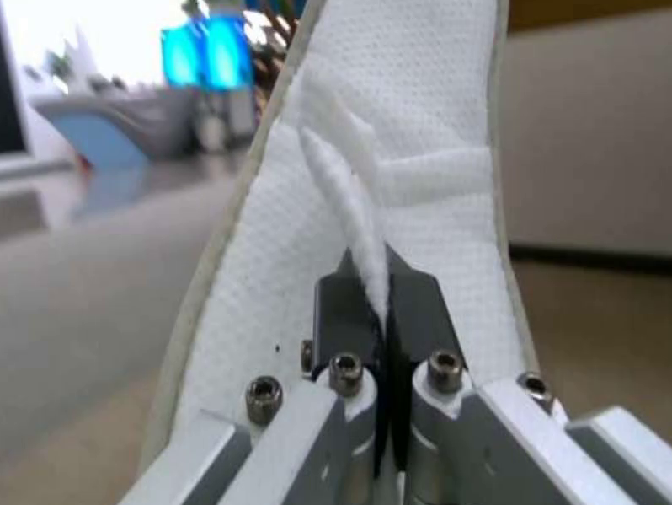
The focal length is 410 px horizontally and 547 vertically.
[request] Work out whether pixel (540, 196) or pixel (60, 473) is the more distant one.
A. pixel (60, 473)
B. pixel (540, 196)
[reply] B
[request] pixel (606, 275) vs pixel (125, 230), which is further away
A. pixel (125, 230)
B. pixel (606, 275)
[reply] A
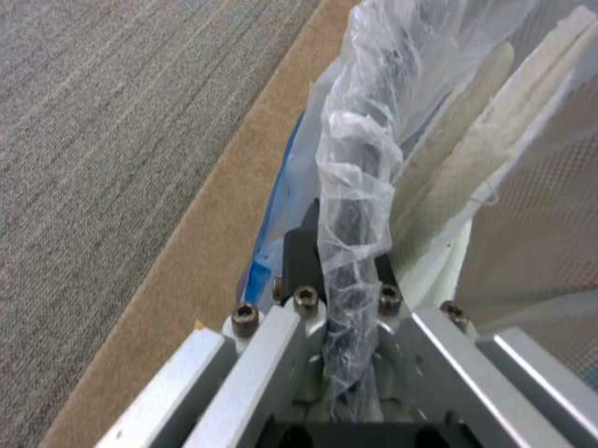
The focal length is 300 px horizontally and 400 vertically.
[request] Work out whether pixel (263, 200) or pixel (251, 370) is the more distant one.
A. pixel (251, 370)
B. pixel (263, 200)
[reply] B
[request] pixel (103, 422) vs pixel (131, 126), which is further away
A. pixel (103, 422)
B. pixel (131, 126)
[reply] B
